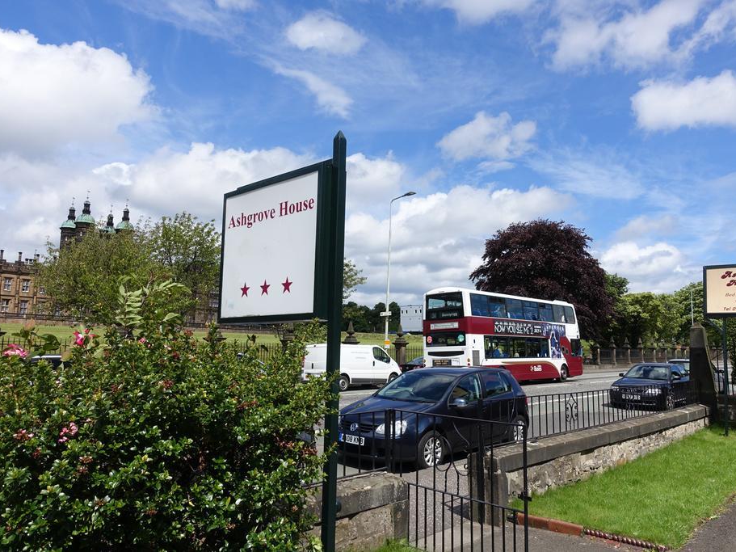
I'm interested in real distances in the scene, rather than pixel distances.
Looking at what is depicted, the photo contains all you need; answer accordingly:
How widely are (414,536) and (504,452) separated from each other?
5.81 feet

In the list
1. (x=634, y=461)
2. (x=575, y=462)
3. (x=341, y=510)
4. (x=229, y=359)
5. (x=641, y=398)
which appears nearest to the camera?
(x=229, y=359)

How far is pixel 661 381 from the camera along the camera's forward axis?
18678 millimetres

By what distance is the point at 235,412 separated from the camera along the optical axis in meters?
2.92

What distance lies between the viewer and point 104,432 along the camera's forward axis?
265 cm

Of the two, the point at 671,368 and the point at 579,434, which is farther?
the point at 671,368

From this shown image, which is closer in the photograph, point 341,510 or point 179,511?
point 179,511

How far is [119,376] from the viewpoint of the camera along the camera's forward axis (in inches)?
111

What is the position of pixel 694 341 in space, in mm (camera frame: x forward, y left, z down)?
(15152, -8399, 1686)

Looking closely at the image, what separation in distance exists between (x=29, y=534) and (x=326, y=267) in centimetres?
187

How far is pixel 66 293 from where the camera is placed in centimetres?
5670

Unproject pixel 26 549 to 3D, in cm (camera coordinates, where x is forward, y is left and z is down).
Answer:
(255, 144, 115)

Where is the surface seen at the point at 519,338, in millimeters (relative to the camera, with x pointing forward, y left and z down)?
(27938, -7117, 2933)

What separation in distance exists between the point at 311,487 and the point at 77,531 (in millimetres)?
1681

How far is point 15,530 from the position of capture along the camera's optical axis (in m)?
2.56

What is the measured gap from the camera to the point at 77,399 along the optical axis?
9.30 feet

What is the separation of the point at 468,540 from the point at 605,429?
449 centimetres

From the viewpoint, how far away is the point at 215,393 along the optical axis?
289cm

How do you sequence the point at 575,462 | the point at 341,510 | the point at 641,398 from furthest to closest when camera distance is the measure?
the point at 641,398, the point at 575,462, the point at 341,510

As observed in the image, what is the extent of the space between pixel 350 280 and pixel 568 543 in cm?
4787

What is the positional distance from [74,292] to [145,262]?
18.7 meters

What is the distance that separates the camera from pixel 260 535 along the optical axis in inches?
114

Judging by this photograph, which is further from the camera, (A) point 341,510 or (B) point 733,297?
(B) point 733,297
